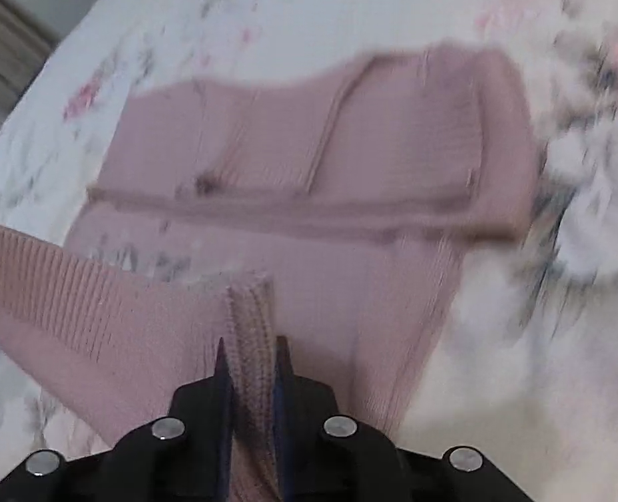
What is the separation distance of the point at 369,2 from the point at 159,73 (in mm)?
316

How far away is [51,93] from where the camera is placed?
2.236ft

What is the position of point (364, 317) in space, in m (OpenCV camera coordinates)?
(0.036, 0.043, 0.259)

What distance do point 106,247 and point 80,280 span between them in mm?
211

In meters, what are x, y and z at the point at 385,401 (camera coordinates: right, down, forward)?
(0.046, 0.087, 0.226)

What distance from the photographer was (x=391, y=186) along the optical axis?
30.2 cm

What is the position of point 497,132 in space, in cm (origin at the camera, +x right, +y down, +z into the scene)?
(14.3, -8.6, 27.5)

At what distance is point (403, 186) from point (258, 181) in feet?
0.440

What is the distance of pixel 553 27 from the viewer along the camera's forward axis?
29.4cm

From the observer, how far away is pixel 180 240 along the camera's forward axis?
361mm

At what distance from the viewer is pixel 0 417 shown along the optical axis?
13.39 inches

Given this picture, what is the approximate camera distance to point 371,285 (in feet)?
0.882

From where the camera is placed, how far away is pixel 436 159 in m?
0.292

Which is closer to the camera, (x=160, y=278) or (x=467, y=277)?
(x=467, y=277)

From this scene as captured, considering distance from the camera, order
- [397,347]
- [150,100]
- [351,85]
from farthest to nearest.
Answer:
[150,100] > [351,85] > [397,347]

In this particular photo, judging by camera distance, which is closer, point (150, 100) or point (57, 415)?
point (57, 415)

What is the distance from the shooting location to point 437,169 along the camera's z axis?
0.945 feet

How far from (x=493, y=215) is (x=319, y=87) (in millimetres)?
227

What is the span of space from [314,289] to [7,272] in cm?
21.4

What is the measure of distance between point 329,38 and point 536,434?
43.2 cm

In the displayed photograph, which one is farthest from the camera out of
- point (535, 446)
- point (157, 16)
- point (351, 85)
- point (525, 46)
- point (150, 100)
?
point (157, 16)

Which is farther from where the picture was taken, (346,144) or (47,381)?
(346,144)

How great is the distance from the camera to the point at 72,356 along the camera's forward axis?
195mm
